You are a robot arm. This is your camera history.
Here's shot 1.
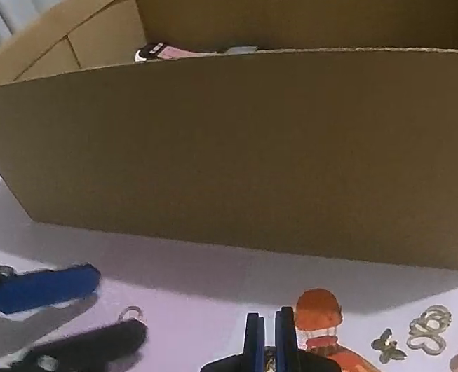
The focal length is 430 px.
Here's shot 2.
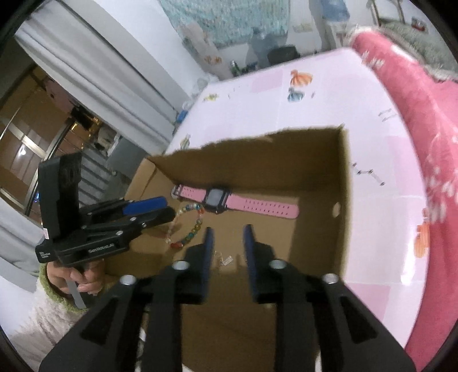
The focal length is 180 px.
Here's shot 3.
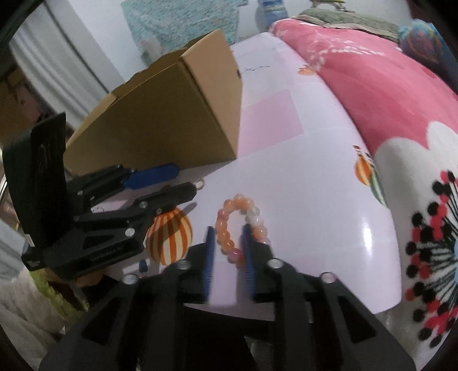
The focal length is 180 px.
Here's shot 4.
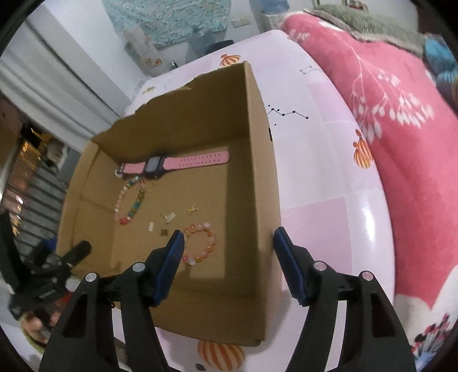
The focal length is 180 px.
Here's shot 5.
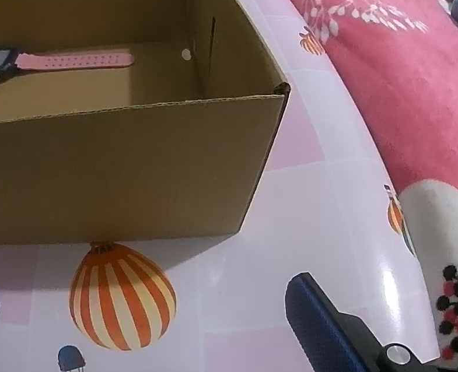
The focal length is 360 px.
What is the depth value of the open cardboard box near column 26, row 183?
around 0.141 meters
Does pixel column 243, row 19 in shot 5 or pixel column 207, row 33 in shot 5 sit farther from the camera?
pixel column 207, row 33 in shot 5
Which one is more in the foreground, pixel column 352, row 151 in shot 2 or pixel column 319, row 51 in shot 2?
pixel column 352, row 151 in shot 2
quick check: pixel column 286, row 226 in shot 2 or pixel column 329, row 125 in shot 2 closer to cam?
pixel column 286, row 226 in shot 2
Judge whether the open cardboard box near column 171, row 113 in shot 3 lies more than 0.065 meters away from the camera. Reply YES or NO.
YES
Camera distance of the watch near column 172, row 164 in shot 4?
around 0.270 meters
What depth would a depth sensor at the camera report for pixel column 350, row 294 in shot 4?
around 0.057 meters
